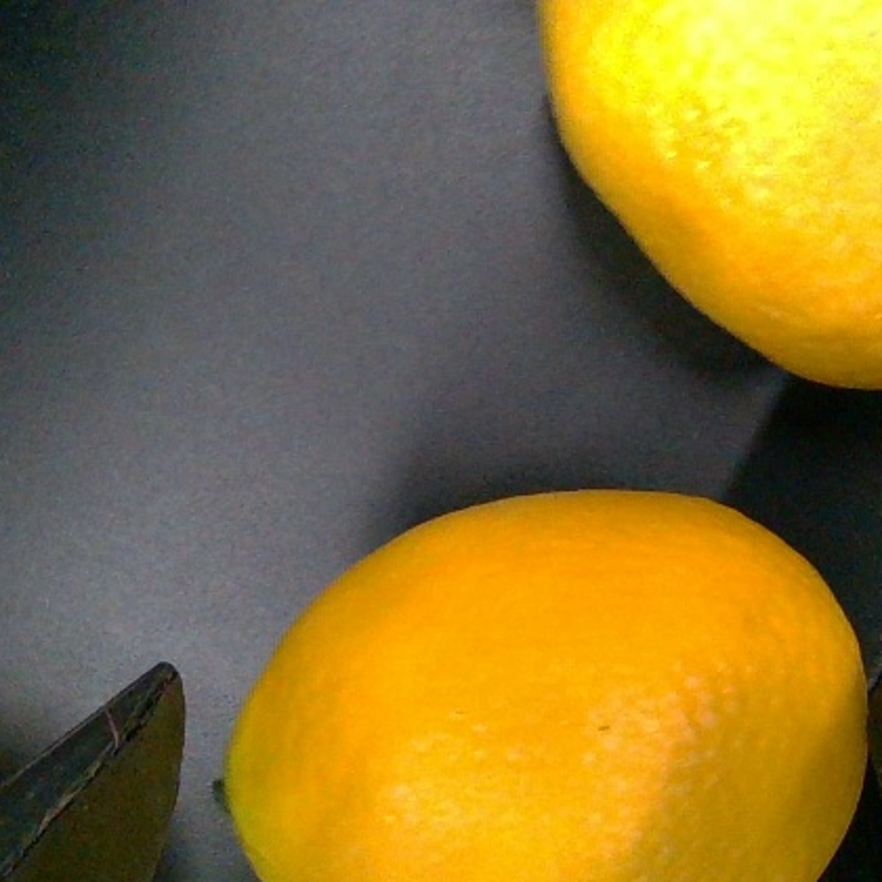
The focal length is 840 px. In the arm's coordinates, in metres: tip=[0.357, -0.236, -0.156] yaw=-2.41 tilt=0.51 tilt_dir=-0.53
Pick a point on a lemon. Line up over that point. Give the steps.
Lemon: at (555, 738)
Spot straight below the gripper: (524, 701)
Offset right in the image ~ 0.004 m
Offset up in the image ~ 0.000 m
Image right, in the arm's axes = (cos(yaw), sin(yaw)) = (cos(-2.41), sin(-2.41)) = (-0.744, -0.668)
Image up, in the arm's axes = (-sin(yaw), cos(yaw)) = (0.668, -0.744)
Move = offset right * image right + offset up * image up = 0.004 * (-0.744, -0.668) + 0.000 * (0.668, -0.744) = (-0.003, -0.003) m
New position = tip + move = (0.357, -0.236) + (-0.003, -0.003) = (0.354, -0.239) m
Length of the move = sqrt((-0.003)**2 + (-0.003)**2) = 0.004 m
Lined up already (within 0.02 m)? 0.004 < 0.02, so yes
